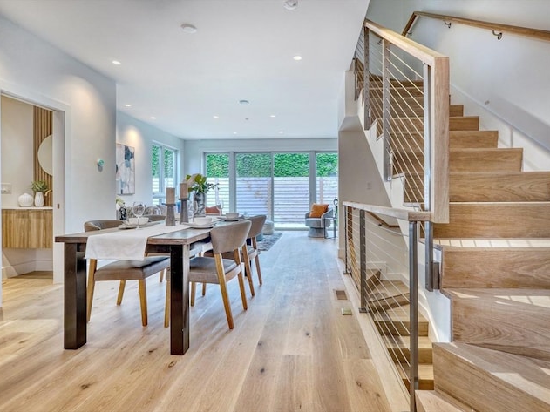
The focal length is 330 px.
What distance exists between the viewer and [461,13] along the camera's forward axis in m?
3.48

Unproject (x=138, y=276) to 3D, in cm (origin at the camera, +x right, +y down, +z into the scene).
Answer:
(-101, 52, 245)

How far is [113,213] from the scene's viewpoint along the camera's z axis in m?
4.65

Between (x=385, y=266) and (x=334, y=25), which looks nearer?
(x=334, y=25)

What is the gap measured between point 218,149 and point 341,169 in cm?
528

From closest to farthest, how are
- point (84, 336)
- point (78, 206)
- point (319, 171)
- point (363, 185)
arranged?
1. point (84, 336)
2. point (78, 206)
3. point (363, 185)
4. point (319, 171)

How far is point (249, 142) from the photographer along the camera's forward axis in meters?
9.61

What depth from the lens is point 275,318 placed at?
274 cm

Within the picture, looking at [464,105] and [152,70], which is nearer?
[464,105]

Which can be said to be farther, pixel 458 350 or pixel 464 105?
pixel 464 105

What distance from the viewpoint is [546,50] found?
228 centimetres

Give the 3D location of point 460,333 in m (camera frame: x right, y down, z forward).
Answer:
(0.81, 0.55, 1.44)

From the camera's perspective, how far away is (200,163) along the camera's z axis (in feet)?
31.7

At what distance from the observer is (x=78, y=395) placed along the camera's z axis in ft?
5.43

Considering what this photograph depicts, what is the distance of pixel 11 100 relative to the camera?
4.47 meters

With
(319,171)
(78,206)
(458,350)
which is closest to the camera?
(458,350)

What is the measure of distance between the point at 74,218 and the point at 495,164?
13.9ft

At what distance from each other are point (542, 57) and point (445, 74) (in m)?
1.49

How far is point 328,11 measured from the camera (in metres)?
2.84

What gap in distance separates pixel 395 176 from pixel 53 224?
147 inches

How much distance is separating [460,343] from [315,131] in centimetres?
741

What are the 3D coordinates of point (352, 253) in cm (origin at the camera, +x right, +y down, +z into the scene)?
(90, 56, 386)

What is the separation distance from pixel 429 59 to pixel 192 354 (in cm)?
211
